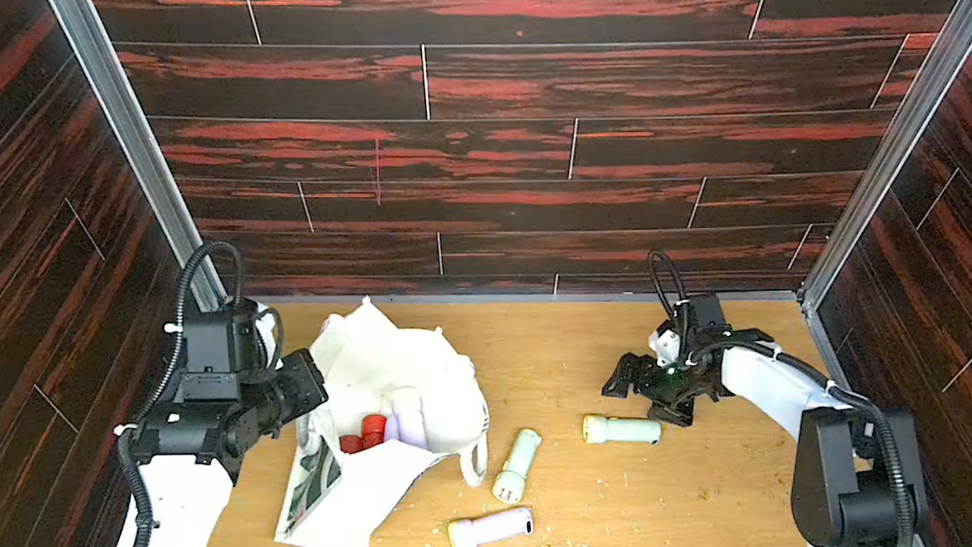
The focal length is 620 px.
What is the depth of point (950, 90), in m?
0.895
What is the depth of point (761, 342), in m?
0.728
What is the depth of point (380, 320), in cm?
83.9
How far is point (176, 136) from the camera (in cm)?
97.9
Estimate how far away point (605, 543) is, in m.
0.914
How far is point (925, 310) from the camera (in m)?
0.931
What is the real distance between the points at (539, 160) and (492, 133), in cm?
8.9
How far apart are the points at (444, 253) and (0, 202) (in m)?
0.657
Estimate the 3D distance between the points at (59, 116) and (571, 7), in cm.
68.6
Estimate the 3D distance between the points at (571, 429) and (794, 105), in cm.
60.1
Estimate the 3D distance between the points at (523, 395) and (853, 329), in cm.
61.7
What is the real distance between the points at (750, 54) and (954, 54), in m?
0.281
